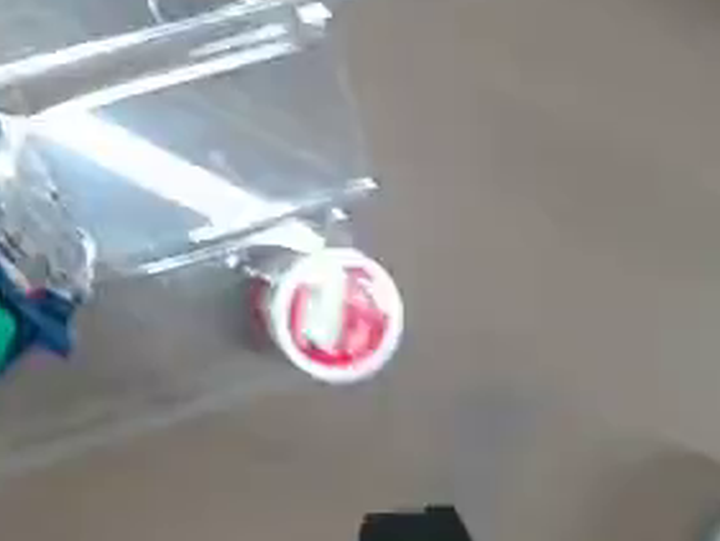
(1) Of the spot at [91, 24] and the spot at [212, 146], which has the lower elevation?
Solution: The spot at [212, 146]
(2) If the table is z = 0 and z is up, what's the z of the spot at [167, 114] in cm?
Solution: Approximately 8.5 cm
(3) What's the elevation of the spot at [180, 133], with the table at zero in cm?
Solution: Approximately 8.4 cm
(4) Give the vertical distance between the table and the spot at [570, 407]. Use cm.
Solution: Approximately 0.0 cm
